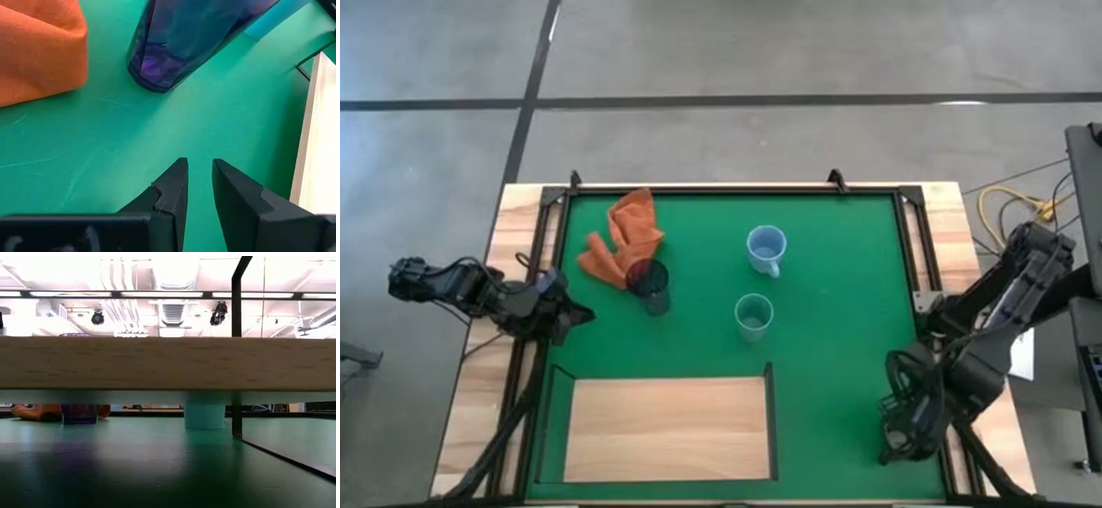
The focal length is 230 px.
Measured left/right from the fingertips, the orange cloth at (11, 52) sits 0.114 m left.
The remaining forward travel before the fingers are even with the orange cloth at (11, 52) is 0.048 m.
